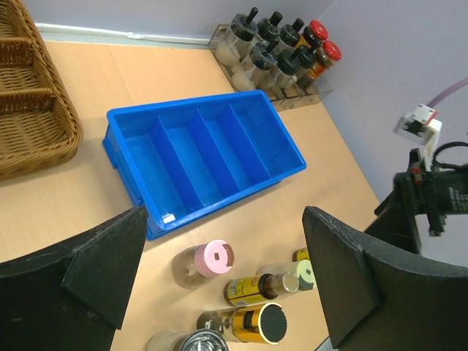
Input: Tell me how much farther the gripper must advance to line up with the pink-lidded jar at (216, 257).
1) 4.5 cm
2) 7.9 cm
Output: 2) 7.9 cm
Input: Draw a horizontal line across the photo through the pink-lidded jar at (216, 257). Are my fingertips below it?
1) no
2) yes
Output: 1) no
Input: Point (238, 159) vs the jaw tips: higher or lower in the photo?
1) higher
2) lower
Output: 1) higher
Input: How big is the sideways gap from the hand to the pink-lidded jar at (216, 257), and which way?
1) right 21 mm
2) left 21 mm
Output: 2) left 21 mm
